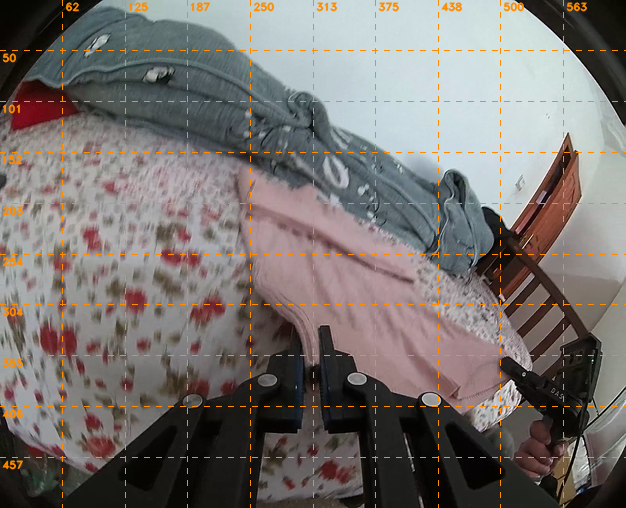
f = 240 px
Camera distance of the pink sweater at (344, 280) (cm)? 32.0
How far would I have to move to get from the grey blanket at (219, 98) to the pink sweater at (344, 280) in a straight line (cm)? 46.9
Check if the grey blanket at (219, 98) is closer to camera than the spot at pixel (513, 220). Yes
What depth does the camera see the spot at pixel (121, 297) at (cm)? 14.3
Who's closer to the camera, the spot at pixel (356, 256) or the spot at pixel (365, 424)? spot at pixel (365, 424)
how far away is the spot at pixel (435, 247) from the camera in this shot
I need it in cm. 77.0
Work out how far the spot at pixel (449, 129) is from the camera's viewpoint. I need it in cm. 84.5
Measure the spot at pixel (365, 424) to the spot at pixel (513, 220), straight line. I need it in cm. 195.1
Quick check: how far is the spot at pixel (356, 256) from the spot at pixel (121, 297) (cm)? 33.9
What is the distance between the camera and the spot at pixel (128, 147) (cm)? 31.0
